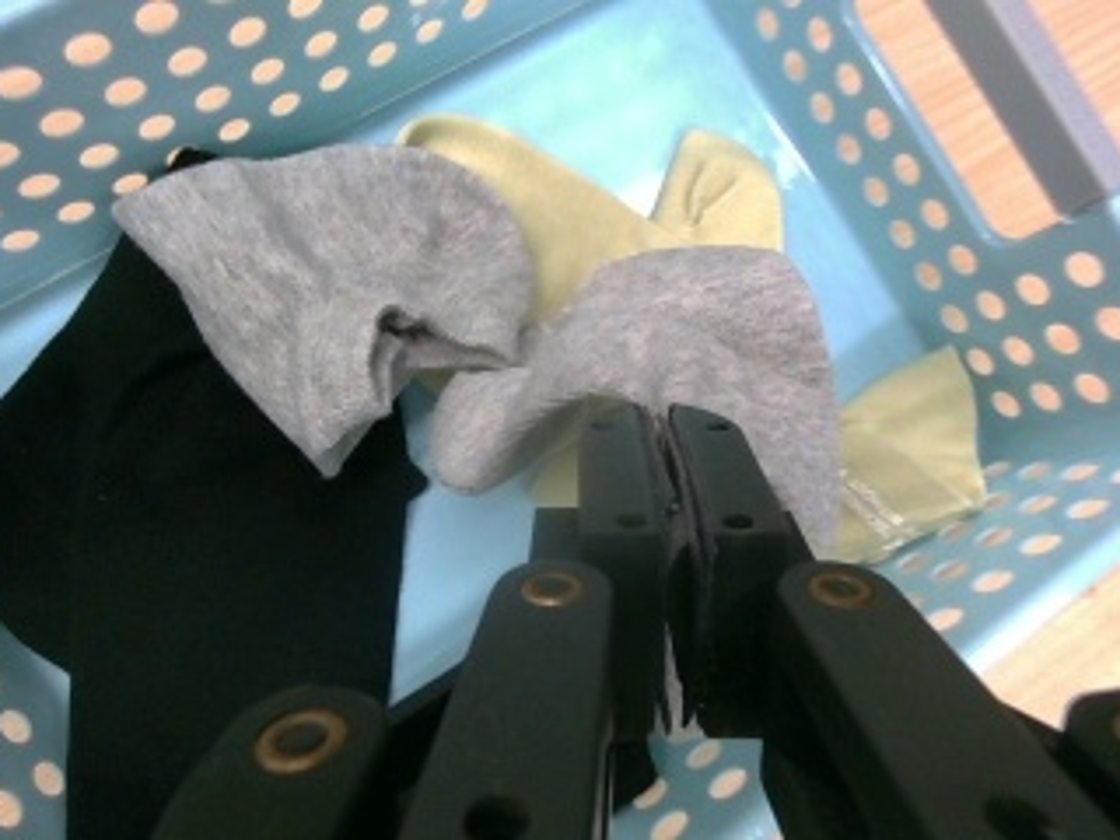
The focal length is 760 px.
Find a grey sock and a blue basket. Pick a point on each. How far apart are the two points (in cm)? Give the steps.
Grey sock: pixel (341, 253), depth ≈ 19.0 cm
Blue basket: pixel (15, 113), depth ≈ 15.8 cm
Difference in the image plane ≈ 6.3 cm
Depth difference = 19.0 - 15.8 = 3.2 cm
Straight-line distance = √(difference in the image plane² + depth difference²) = √(6.3² + 3.2²) = 7.1 cm
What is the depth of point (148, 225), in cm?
18.0
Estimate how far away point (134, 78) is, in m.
0.168
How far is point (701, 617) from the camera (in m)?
0.083
